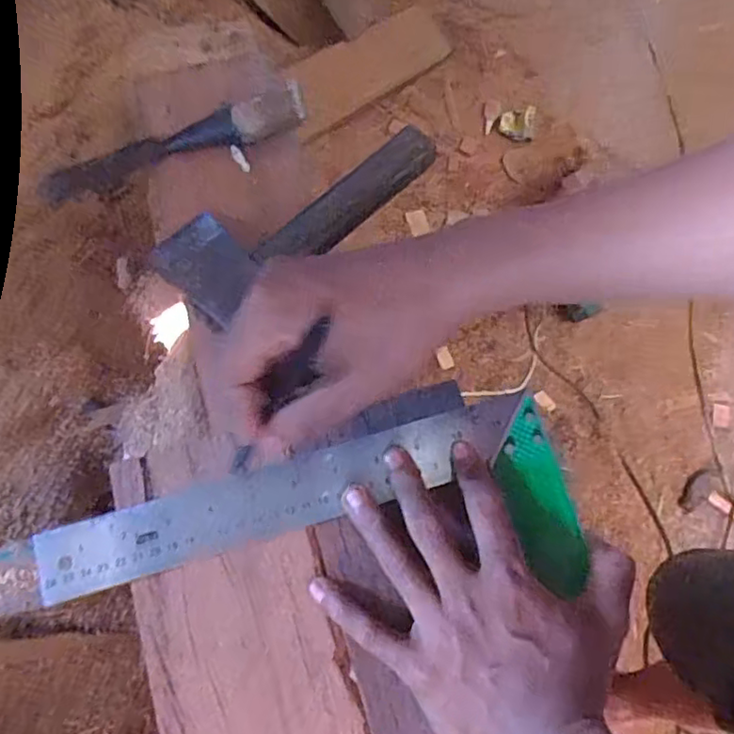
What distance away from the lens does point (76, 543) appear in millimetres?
360

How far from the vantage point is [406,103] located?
4.720ft

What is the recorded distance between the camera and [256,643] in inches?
13.60

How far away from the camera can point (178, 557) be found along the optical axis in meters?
0.356

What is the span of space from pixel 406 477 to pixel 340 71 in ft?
3.987

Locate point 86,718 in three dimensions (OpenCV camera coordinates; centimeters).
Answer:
(-34.0, 42.5, 74.8)

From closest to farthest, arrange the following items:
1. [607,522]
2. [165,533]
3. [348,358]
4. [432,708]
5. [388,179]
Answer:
[348,358] < [432,708] < [165,533] < [388,179] < [607,522]

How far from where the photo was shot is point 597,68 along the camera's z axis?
164.7 cm

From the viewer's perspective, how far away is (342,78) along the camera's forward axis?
1357mm

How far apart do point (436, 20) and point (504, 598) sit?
1.438 m

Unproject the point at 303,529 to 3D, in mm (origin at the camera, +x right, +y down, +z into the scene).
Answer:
(-37, 95, 363)

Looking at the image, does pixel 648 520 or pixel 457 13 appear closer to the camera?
pixel 648 520

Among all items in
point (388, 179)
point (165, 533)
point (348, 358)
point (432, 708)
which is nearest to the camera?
point (348, 358)

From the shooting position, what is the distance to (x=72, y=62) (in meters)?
0.959

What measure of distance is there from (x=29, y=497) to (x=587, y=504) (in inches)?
37.57

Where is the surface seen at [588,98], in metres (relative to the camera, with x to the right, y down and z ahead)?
(0.577, -0.699, 1.612)

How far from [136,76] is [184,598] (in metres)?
0.608

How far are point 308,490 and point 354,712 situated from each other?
0.403 feet

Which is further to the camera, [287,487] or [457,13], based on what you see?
[457,13]

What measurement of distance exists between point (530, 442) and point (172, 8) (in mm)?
1196

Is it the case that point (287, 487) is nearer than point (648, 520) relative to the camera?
Yes

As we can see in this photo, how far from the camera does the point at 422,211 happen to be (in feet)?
4.424

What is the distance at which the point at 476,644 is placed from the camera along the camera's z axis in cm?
31.3
